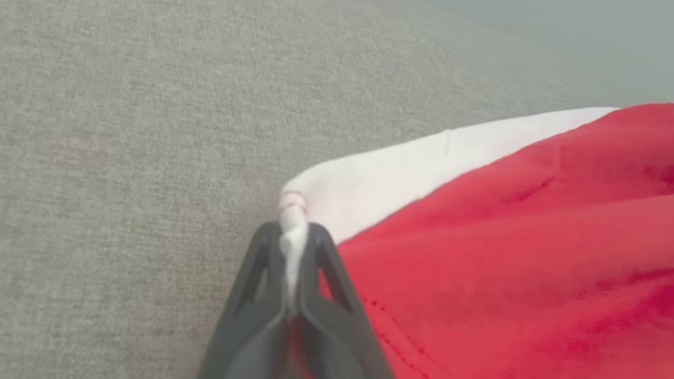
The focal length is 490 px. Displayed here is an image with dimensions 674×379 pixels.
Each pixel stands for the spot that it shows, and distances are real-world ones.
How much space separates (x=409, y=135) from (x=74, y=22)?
0.137m

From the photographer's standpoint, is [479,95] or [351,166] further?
[479,95]

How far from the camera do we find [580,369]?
14.5 centimetres

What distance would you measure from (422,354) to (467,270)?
2.7 cm

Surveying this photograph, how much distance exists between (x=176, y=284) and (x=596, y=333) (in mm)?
125

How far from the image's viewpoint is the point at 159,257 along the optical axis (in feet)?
0.415

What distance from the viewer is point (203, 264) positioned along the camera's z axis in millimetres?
131

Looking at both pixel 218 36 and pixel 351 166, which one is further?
pixel 218 36

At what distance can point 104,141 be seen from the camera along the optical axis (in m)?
0.141

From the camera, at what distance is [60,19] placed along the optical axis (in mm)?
167

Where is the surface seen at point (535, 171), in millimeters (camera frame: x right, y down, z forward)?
(74, -7, 191)

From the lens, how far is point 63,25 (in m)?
0.166

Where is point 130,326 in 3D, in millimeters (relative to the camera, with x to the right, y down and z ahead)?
(-48, 33, 114)

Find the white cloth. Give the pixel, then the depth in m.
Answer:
(421, 172), 0.173 m

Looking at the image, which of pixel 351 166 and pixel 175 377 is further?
pixel 351 166

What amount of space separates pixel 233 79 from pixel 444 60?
0.142 meters

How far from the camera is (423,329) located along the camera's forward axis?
13.7cm

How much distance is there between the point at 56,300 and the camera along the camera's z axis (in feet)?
0.360
